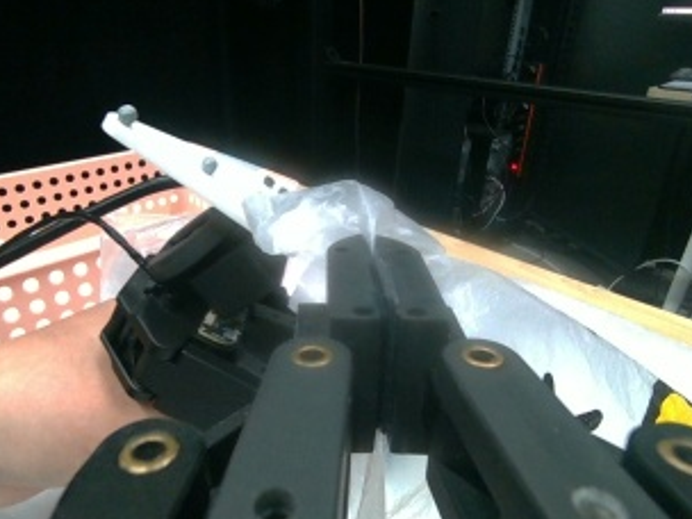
The camera depth at the spot at (x=586, y=196) is 70.4in.
The camera depth at the spot at (x=62, y=183) is 18.4in.
The camera depth at the spot at (x=174, y=19) is 50.5in.
The camera depth at the spot at (x=196, y=237) is 6.6in.
The camera depth at the spot at (x=94, y=290) is 12.8in.
The camera depth at the spot at (x=85, y=124) is 47.2in.
